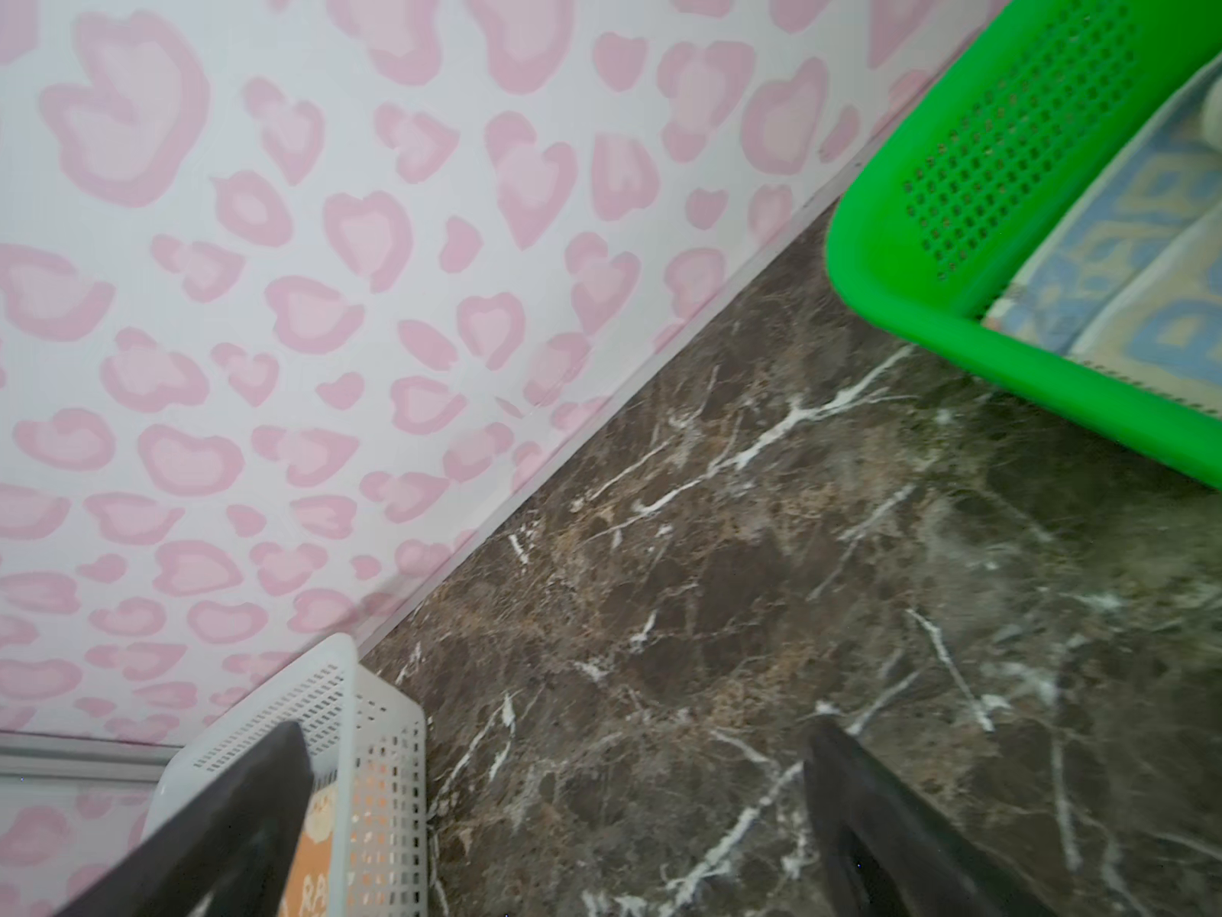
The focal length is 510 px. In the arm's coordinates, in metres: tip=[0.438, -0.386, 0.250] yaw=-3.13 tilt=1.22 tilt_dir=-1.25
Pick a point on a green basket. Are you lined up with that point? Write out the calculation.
Green basket: pixel (1067, 74)
Going straight down, the gripper lands at: (860, 820)
Error right in the image ~ 0.211 m
Error up in the image ~ 0.285 m
Image right, in the arm's axes = (cos(yaw), sin(yaw)) = (cos(-3.13), sin(-3.13)) = (-1.000, -0.012)
Image up, in the arm's axes = (-sin(yaw), cos(yaw)) = (0.012, -1.000)
Move = error right * image right + error up * image up = 0.211 * (-1.000, -0.012) + 0.285 * (0.012, -1.000) = (-0.208, -0.288) m
Target = tip + move = (0.438, -0.386) + (-0.208, -0.288) = (0.230, -0.674) m
Distance to move = sqrt((-0.208)**2 + (-0.288)**2) = 0.355 m
Lined up (within 0.02 m)? 0.355 >= 0.02, so no
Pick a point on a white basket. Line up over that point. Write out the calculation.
White basket: pixel (323, 692)
Going straight down, the gripper lands at: (860, 820)
Error right in the image ~ -0.392 m
Error up in the image ~ 0.105 m
Image right, in the arm's axes = (cos(yaw), sin(yaw)) = (cos(-3.13), sin(-3.13)) = (-1.000, -0.012)
Image up, in the arm's axes = (-sin(yaw), cos(yaw)) = (0.012, -1.000)
Move = error right * image right + error up * image up = -0.392 * (-1.000, -0.012) + 0.105 * (0.012, -1.000) = (0.393, -0.100) m
Target = tip + move = (0.438, -0.386) + (0.393, -0.100) = (0.831, -0.486) m
Distance to move = sqrt(0.393**2 + (-0.100)**2) = 0.406 m
Already lined up (within 0.02 m)? 0.406 >= 0.02, so no
